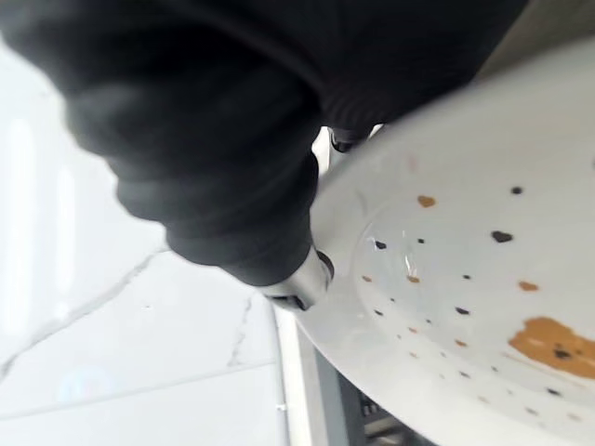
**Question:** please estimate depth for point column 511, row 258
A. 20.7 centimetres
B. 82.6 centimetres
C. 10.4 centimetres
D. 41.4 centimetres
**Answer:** C

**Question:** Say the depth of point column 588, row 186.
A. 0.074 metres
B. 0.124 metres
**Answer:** A

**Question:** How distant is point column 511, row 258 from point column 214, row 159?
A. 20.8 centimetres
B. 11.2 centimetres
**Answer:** B

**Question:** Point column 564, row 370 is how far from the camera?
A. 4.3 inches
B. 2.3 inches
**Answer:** A

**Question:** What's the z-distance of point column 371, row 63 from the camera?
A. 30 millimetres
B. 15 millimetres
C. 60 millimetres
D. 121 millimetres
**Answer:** C

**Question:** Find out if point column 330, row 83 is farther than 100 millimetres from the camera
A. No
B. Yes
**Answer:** A

